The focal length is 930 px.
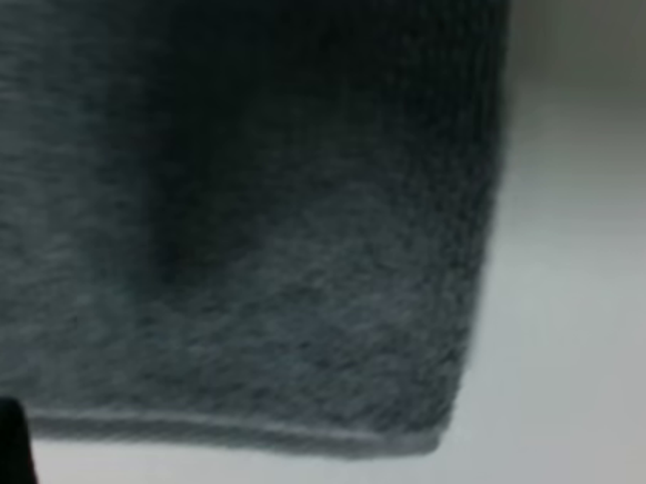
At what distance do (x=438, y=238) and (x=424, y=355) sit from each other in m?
0.022

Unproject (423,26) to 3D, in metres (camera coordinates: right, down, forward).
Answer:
(0.015, -0.033, 0.143)

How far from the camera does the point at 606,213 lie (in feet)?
0.509

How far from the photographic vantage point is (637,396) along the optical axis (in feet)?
0.556

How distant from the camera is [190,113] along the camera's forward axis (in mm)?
150

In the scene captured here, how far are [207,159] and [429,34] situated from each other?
41 millimetres

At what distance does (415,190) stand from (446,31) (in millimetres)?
27

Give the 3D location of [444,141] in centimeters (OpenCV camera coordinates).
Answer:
(2.0, -1.6, 15.1)

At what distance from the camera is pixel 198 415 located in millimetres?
172

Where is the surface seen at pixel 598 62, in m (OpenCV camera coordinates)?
(0.043, -0.028, 0.145)

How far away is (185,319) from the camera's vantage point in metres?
0.164

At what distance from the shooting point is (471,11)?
0.467 ft

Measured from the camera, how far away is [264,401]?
171 mm

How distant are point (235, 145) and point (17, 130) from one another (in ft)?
0.110

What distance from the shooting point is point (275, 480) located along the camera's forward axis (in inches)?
7.03

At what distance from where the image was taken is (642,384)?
0.552 feet
